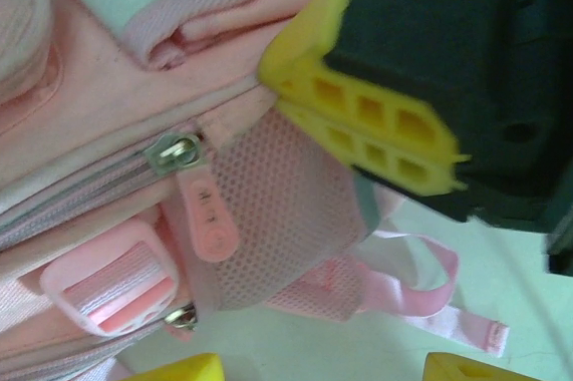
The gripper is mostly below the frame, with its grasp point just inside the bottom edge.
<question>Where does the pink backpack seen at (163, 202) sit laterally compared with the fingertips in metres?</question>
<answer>Maybe 0.050 metres to the left.</answer>
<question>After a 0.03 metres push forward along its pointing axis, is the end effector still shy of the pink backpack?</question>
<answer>Yes</answer>
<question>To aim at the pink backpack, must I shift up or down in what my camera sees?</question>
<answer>The answer is up.</answer>
